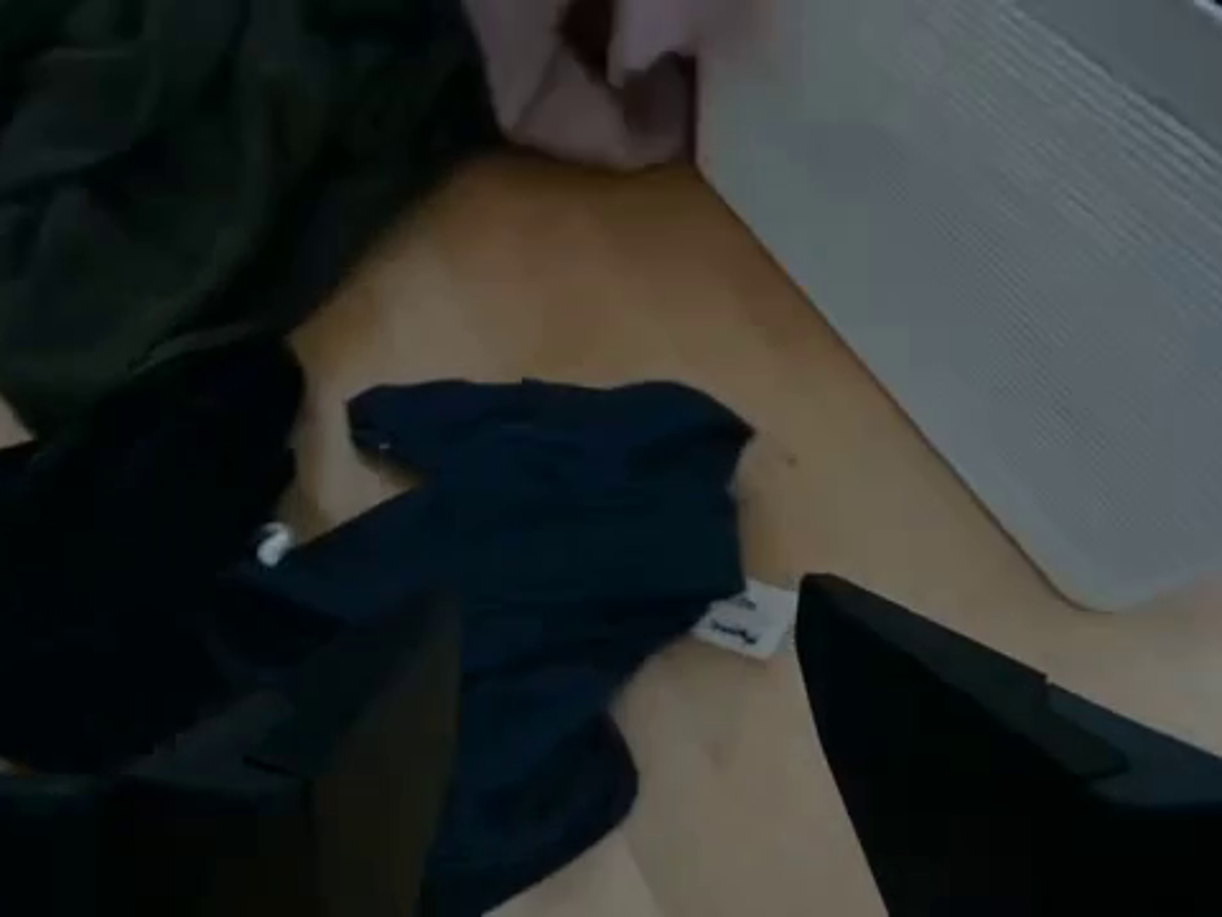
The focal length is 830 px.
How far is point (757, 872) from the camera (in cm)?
30.3
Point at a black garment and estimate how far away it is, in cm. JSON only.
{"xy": [568, 518], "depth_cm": 30.4}
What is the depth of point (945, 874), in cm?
7.2
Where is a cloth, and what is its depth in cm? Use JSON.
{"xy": [115, 169], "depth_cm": 38.4}
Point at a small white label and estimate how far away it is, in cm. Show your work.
Pixel: (749, 622)
Opposite edges: (734, 651), (758, 581)
Size in pixels = √((758 − 734)² + (651 − 581)²) = 74 px
Real size ≈ 3.3 cm
Depth = focal length × real size / size in pixels = 830 × 3.3 / 74 = 37.0 cm
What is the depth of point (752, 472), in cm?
38.8
